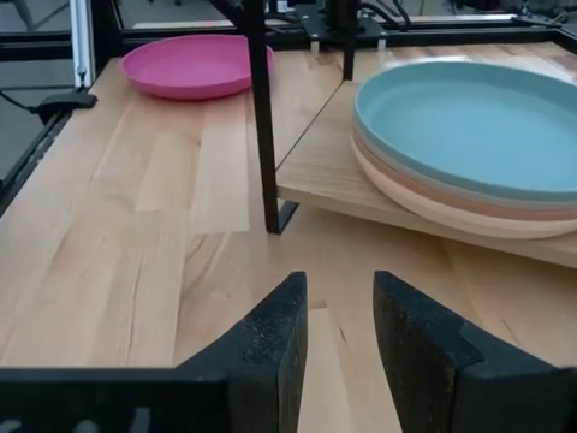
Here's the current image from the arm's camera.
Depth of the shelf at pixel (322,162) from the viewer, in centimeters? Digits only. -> 27.4
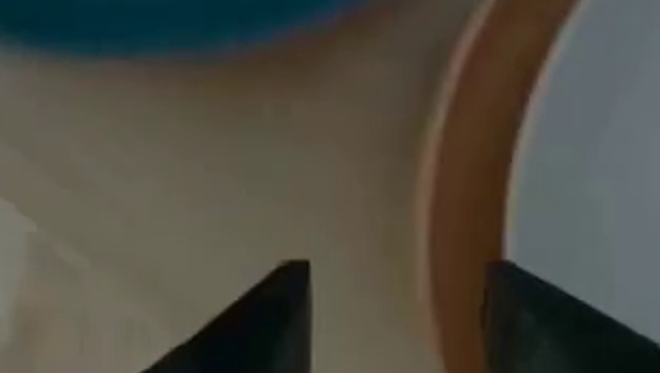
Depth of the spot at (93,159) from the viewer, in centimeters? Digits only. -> 18.5
